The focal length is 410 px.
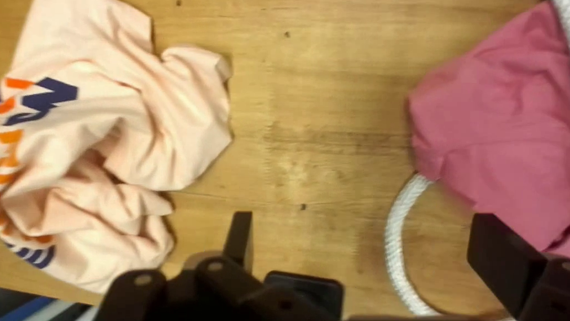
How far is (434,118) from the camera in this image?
0.881 feet

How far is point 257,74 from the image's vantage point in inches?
13.26

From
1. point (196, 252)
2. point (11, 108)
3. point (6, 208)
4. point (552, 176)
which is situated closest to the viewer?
point (552, 176)

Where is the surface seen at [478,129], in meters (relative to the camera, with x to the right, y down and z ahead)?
(0.130, -0.020, 0.272)

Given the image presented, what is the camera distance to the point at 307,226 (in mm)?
367

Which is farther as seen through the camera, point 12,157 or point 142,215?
point 142,215

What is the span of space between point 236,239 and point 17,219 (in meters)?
0.277

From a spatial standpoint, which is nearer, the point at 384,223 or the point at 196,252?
the point at 384,223

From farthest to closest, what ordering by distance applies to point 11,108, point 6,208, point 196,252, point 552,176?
point 196,252, point 11,108, point 6,208, point 552,176

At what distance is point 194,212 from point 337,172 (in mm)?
146

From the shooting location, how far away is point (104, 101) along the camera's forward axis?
32.8cm

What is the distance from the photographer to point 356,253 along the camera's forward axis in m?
0.363

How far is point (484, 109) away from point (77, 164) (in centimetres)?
32.5

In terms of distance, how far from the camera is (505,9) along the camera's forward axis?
0.279m

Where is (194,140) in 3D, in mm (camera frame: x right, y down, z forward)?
(-76, -17, 341)

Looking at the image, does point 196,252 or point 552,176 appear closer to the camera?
point 552,176

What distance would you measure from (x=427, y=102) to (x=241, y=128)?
0.158 meters

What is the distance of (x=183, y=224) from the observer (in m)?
0.399

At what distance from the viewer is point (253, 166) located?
362 millimetres

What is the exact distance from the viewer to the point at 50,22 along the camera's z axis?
13.52 inches

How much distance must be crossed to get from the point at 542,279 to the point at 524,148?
0.198 metres

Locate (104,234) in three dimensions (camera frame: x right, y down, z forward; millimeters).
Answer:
(-162, 66, 362)

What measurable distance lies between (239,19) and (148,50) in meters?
0.084
